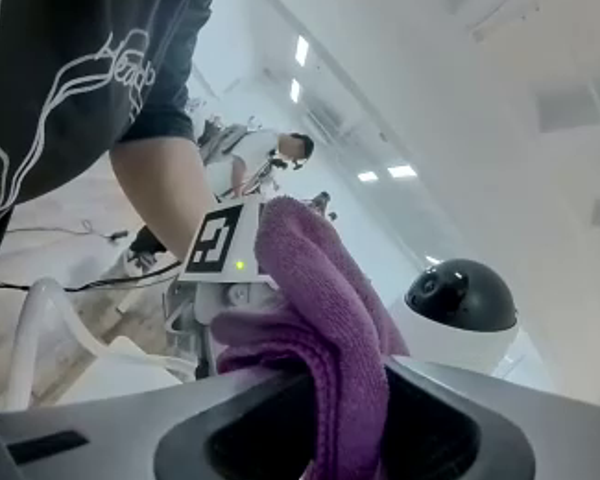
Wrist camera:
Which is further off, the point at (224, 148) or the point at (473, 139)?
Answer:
The point at (473, 139).
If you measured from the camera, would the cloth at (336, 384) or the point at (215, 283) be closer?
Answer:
The cloth at (336, 384).
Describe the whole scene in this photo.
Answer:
A gripper in a bright white room has a piece of soft fabric between its jaws, with a white device topped by a dark dome nearby. A person's arm in a dark short sleeve is close to the camera on the left, next to a black-and-white square marker. Another person in a light top is bent forward in the background, near some equipment.
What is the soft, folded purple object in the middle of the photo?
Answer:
A cloth or towel
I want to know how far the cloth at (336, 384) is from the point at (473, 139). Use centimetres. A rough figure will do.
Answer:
Roughly 301cm.
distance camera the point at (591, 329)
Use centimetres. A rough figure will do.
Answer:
Roughly 286cm.
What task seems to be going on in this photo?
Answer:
Handling a cloth with a gripper
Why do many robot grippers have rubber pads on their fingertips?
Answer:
Rubber adds friction, which helps the gripper hold objects without slipping.
